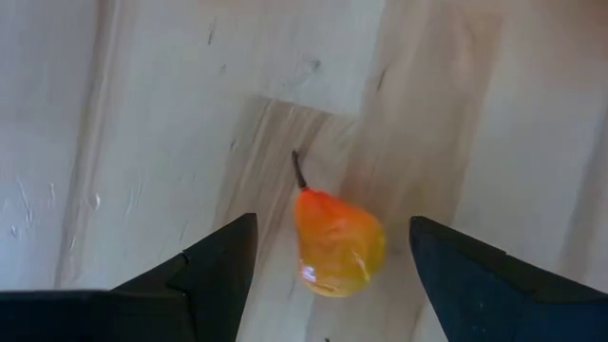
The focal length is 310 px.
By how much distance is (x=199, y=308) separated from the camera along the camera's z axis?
6.3 centimetres

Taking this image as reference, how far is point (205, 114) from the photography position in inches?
4.46

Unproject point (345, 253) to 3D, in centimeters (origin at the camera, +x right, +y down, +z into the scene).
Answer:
(1.1, 2.3, 9.1)

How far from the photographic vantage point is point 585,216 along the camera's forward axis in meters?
0.114

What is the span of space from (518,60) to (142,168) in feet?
0.472

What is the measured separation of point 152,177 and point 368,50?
0.093 meters

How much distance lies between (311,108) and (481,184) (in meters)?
0.069

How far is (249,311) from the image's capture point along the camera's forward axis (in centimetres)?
11.9

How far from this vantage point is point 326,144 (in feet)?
0.373

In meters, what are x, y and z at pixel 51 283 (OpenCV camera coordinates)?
(-0.100, 0.043, 0.119)

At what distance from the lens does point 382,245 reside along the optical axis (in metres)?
0.098

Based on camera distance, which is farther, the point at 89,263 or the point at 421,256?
the point at 89,263

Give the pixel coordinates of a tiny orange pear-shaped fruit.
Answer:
(338, 241)

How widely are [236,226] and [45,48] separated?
99 millimetres

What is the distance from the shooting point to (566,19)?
0.358 ft

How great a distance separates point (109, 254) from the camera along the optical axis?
0.118 metres
